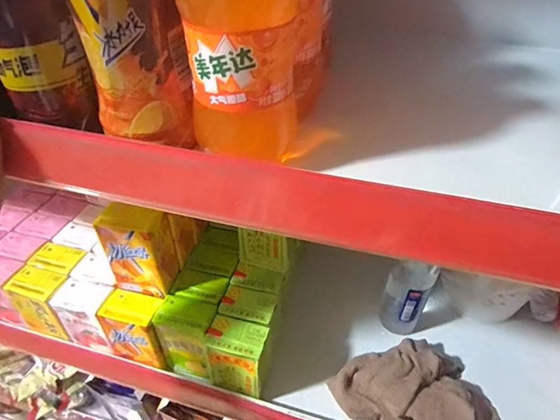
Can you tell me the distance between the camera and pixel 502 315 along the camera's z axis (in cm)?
53.1

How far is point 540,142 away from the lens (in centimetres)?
26.0

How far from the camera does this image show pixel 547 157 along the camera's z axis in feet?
0.813

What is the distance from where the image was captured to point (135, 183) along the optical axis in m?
0.245

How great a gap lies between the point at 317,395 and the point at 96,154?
38.4cm

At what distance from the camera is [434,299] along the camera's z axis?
578 mm

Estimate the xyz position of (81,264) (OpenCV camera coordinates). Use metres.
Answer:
(-0.256, 0.071, 0.495)

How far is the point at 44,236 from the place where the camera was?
0.531 m

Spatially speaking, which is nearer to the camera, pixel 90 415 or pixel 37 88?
pixel 37 88

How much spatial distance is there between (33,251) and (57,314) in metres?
0.099

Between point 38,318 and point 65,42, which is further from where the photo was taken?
point 38,318

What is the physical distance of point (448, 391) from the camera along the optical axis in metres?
0.440

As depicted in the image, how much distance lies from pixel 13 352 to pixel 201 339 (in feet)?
1.720

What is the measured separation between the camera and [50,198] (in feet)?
1.962

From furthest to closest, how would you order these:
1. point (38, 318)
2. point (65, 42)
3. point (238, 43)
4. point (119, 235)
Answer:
1. point (38, 318)
2. point (119, 235)
3. point (65, 42)
4. point (238, 43)

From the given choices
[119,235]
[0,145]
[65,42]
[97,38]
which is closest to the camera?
[97,38]

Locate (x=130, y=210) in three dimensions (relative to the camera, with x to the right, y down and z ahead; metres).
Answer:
(-0.160, 0.001, 0.410)

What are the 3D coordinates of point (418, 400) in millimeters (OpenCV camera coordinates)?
(155, 213, 430)

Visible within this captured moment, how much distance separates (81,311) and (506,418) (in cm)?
57.3

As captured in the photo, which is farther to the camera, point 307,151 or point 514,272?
point 307,151

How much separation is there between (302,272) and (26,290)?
0.366m

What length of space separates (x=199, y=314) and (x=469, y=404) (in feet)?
1.057

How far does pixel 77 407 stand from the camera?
73.8cm
